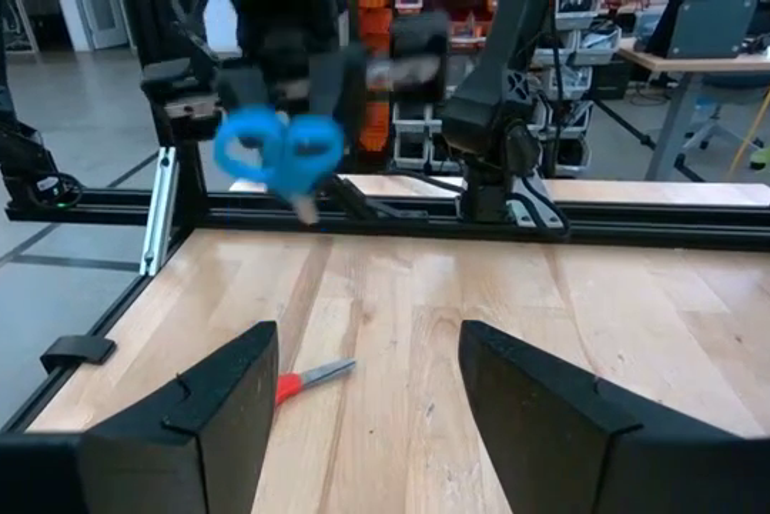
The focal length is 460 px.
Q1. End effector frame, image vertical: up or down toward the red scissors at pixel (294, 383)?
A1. Down.

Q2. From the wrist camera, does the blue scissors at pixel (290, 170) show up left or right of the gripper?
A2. Left.

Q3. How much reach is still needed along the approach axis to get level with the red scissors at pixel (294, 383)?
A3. ~203 mm.

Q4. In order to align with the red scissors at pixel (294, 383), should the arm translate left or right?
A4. Left.

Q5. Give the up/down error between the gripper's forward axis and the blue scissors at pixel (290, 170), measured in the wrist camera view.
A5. 16 mm up.

